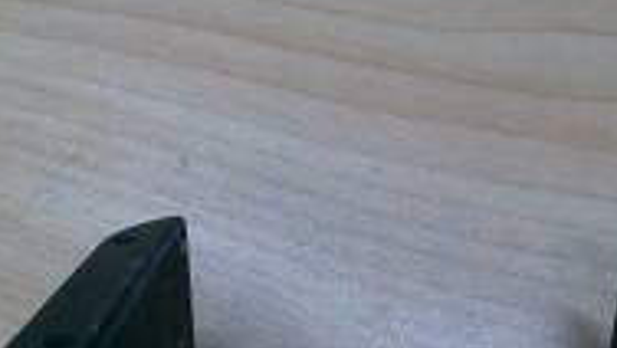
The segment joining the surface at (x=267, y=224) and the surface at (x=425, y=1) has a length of 5.7cm.
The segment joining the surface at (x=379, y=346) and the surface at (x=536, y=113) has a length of 5.2cm.
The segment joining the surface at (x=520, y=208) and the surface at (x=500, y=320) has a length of 2.0cm.
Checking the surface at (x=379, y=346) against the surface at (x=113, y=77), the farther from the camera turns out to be the surface at (x=113, y=77).
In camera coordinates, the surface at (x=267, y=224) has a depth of 11.7cm.
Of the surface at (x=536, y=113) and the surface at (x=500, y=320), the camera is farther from the surface at (x=536, y=113).
